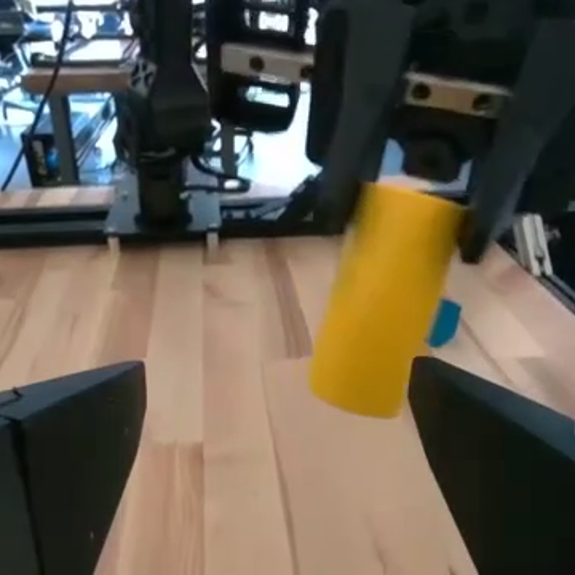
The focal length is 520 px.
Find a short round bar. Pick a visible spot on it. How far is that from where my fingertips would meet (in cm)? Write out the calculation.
Where the fingertips would meet: pixel (276, 382), depth ≈ 11.0 cm
Short round bar: pixel (384, 296), depth ≈ 13.2 cm
Ahead = object depth − fingertip depth = 13.2 − 11.0 = 2.2 cm
Right of the fingertips ≈ 3.0 cm
Down from the fingertips ≈ -1.8 cm
Straight-line distance = √(ahead² + right² + down²) = √(2.2² + 3.0² + (-1.8)²) = 4.1 cm
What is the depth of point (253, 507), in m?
0.288
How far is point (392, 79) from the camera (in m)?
0.151
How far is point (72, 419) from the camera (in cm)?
7.5
